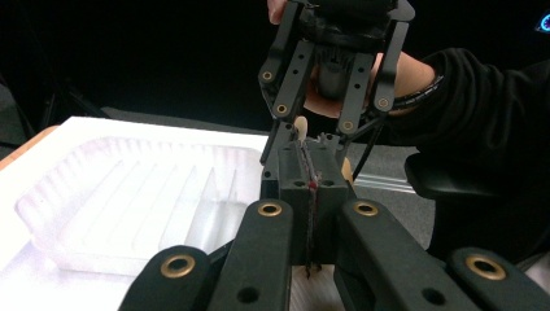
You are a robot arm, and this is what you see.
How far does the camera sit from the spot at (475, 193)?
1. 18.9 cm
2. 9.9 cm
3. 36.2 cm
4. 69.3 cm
3
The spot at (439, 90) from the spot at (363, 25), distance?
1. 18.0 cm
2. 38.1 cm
1
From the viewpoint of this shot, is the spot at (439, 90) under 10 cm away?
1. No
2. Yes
1
